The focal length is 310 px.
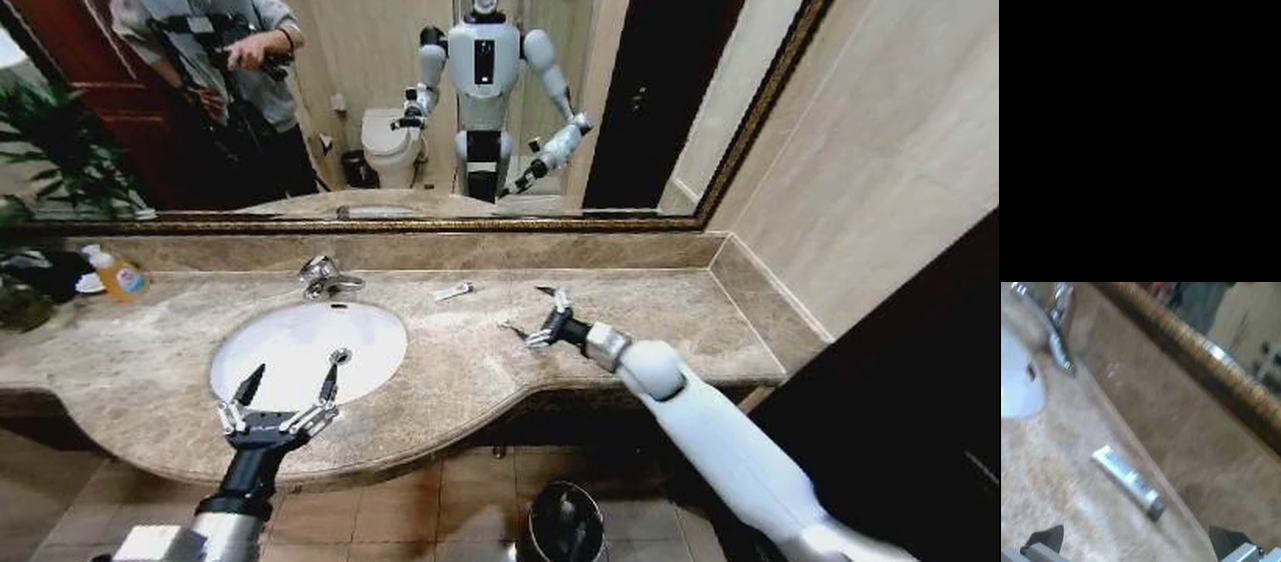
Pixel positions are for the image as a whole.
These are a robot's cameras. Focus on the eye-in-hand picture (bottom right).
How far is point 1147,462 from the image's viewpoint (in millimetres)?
531

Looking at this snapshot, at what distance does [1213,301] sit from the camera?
167.1 centimetres

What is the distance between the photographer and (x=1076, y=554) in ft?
0.964

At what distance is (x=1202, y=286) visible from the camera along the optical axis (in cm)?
166.8

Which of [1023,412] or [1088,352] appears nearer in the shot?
[1023,412]

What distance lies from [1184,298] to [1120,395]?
4.014ft

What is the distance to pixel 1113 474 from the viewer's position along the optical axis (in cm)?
42.7

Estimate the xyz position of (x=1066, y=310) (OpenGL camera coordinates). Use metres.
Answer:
(-0.155, 0.171, -0.624)

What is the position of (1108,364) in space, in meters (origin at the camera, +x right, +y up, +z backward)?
(-0.070, 0.090, -0.645)

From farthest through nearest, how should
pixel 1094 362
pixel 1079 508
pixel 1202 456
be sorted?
pixel 1094 362 > pixel 1202 456 > pixel 1079 508

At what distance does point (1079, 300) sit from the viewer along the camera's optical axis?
2.445 feet

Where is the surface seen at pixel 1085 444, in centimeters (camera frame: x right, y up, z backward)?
(-8.4, -2.7, -45.7)

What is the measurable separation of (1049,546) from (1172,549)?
0.247 m

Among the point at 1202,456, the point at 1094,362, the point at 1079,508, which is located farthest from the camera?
the point at 1094,362

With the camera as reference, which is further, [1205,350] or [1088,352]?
[1088,352]

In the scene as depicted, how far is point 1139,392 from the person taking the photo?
57.7 cm

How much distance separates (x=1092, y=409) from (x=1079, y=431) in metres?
0.092

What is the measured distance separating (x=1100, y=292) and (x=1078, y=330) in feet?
0.299

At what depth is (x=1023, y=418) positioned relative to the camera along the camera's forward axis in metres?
0.415

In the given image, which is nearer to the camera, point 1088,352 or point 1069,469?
point 1069,469

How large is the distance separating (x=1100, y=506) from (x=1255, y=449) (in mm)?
218

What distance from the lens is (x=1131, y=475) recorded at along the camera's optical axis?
43.0cm

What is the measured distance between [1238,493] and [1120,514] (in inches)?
6.67
